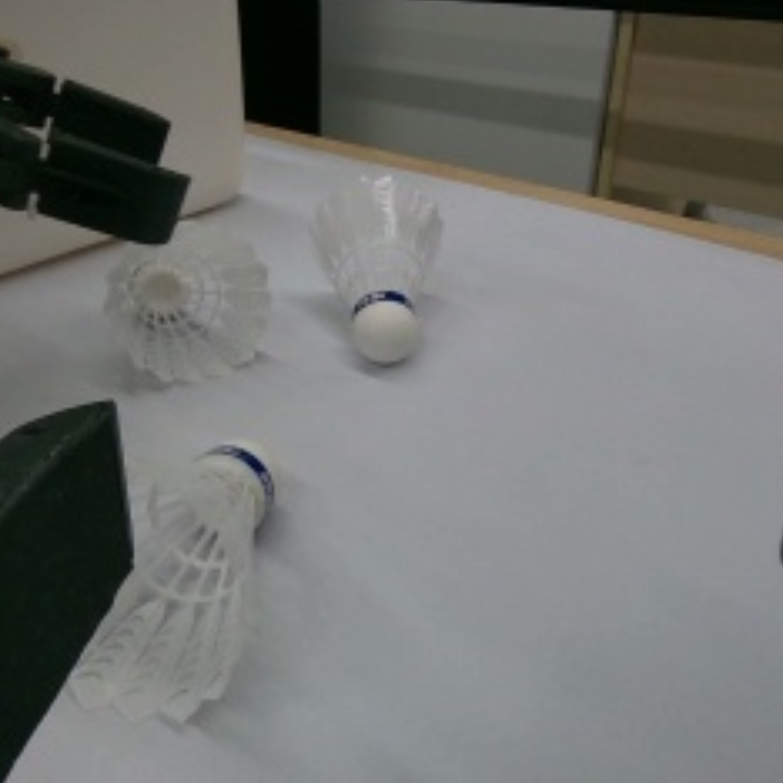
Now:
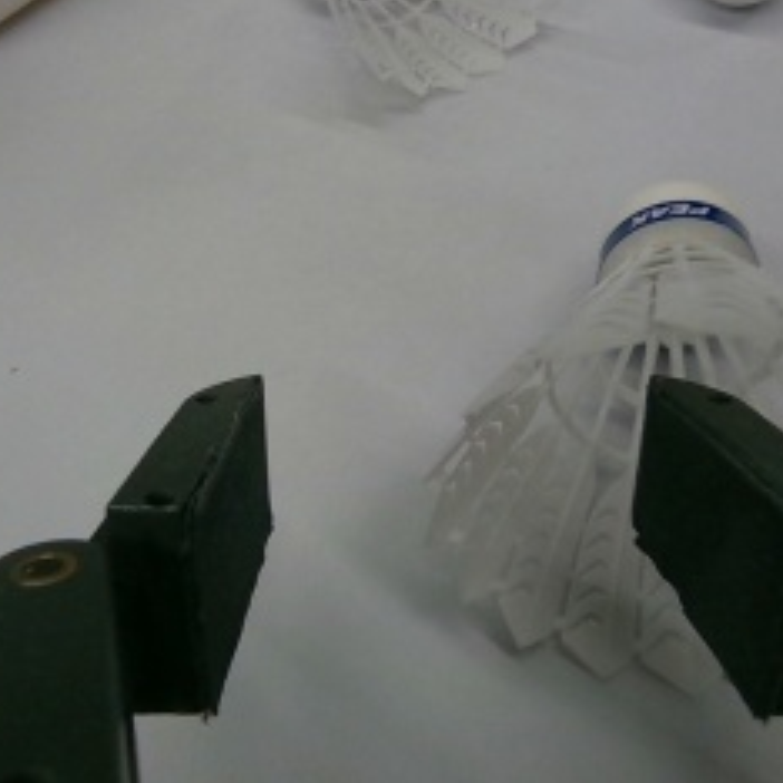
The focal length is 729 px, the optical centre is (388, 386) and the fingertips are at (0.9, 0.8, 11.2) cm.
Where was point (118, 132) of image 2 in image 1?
out of view
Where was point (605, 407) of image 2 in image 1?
[161, 558]
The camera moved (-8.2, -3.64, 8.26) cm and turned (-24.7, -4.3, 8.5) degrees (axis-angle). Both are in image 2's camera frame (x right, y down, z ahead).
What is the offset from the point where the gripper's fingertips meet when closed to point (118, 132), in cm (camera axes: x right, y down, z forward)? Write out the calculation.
Same point in image 1: out of view, so can't triangulate
Depth by eye ≈ 19.8 cm
Right of the camera = (x − centre x) × depth / focal length = (118 − 388) × 19.8 / 729 = -7.3 cm
Down from the camera = (y − centre y) × depth / focal length = (132 − 386) × 19.8 / 729 = -6.9 cm
Offset = (right, down, depth) − fingertips = (-7.3, -6.9, 19.8) − (0.9, 0.8, 11.2) = (-8.2, -7.7, 8.6) cm
Between the fingers? no
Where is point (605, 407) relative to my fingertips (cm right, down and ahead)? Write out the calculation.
Same point in image 1: (161, 558)
Lens distortion: small
With the camera's turn undone = (161, 558) rotated by (24.7, 4.3, -8.5) degrees = (227, 266)
Disparity in x = 227 − 605 = -378 px
Pixels from centre = 227 − 388 = -161 px
Depth = (focal length × move right − pixels from centre × move ahead) / disparity = (729 × (-8.2) − (-161) × 8.26) / (-378) = (-5977.8 − (-1329.86)) / (-378) = -4647.94 / (-378) = 12.3 cm
Right of the camera = (x − centre x) × depth / focal length = (605 − 388) × 12.3 / 729 = 3.7 cm
Down from the camera = (y − centre y) × depth / focal length = (407 − 386) × 12.3 / 729 = 0.4 cm
Offset = (right, down, depth) − fingertips = (3.7, 0.4, 12.3) − (0.9, 0.8, 11.2) = (2.8, -0.4, 1.1) cm
Between the fingers? maybe
